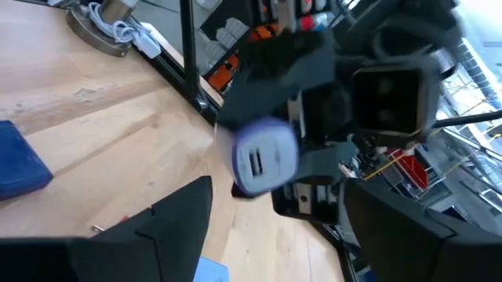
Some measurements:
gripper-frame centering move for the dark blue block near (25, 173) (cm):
left by 18; down by 3
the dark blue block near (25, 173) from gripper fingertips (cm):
20
